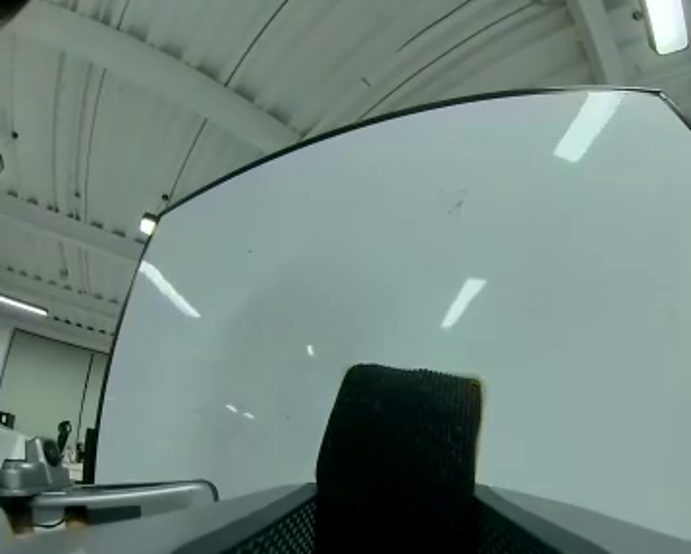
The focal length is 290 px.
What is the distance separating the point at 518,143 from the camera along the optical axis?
36.6 centimetres

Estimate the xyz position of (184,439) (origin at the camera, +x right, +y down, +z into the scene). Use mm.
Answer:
(-240, 213, 357)

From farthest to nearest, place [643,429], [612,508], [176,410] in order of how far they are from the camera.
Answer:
[176,410] > [643,429] > [612,508]

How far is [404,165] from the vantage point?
428mm

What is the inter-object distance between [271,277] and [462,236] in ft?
0.862

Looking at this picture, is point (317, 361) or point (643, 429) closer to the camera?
point (643, 429)

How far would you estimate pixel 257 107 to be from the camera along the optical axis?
167.4cm

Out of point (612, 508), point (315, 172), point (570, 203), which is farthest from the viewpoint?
point (315, 172)

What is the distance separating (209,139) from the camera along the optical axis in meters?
1.847

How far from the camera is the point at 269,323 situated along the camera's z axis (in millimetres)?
383

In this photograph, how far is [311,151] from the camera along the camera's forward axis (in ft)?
1.811

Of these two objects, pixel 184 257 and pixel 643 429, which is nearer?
pixel 643 429

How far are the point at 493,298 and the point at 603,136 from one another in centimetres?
31.8

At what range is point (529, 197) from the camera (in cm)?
31.3

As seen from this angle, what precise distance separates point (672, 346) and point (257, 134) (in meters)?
1.938

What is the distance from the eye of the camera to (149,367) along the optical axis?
0.470 m

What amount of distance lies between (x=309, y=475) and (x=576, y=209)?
0.420 metres

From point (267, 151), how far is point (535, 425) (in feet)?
6.216

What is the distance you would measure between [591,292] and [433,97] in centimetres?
165.0

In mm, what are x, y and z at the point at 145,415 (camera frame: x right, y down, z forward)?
(-347, 209, 420)

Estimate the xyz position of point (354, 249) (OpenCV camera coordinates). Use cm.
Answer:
(1.1, -3.5, 38.2)

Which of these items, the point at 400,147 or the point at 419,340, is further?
the point at 400,147

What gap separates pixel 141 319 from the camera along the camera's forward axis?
0.555 meters
